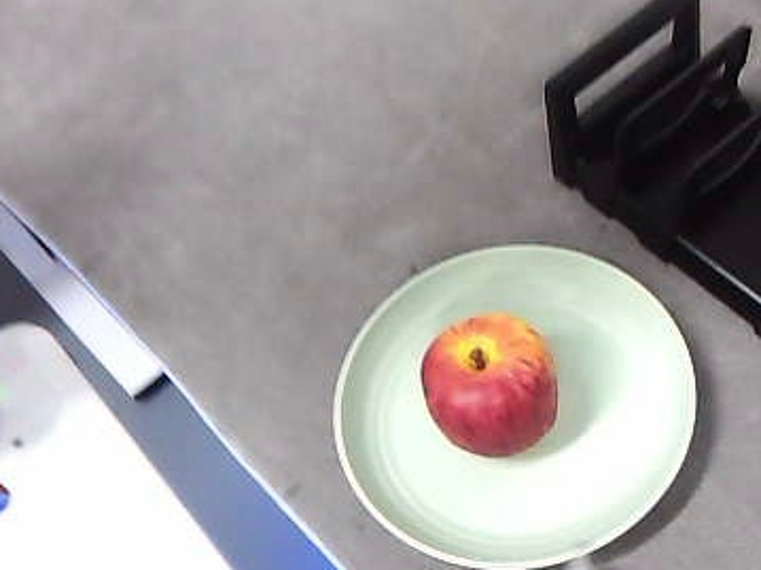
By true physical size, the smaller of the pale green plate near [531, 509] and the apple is the apple.
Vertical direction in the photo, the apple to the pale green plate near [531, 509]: down.
